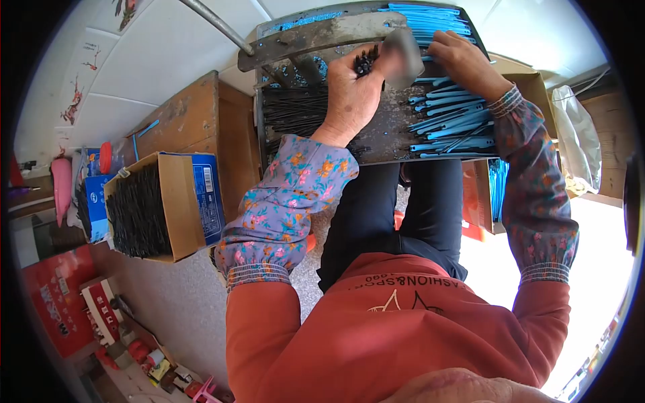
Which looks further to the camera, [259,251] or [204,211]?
[204,211]

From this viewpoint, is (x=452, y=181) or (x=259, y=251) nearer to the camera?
(x=259, y=251)

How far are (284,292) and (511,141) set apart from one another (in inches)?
13.63

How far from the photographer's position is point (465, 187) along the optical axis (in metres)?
0.516

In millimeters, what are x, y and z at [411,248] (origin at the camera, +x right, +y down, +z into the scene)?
(177, 93, 391)

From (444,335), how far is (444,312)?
0.046 meters

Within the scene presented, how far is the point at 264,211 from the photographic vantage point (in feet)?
0.765

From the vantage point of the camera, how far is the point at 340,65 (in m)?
0.179

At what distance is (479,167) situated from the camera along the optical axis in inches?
16.28

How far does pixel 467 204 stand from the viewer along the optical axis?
1.713ft

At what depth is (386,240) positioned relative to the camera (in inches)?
16.31

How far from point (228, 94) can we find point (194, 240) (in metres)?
0.416

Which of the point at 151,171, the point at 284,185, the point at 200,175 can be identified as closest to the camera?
the point at 284,185

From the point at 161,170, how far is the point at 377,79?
326 mm

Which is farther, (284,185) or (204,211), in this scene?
(204,211)

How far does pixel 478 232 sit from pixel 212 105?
3.046 feet

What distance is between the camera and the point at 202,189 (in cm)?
35.7

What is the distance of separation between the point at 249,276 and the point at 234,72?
0.549m

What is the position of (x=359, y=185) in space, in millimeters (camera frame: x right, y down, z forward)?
(71, -36, 427)

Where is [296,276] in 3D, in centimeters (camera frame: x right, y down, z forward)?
(-15.6, 40.6, 108.6)

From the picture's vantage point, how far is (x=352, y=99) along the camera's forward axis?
0.189 meters

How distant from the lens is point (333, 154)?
0.221m

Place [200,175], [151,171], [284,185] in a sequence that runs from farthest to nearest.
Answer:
[200,175]
[151,171]
[284,185]
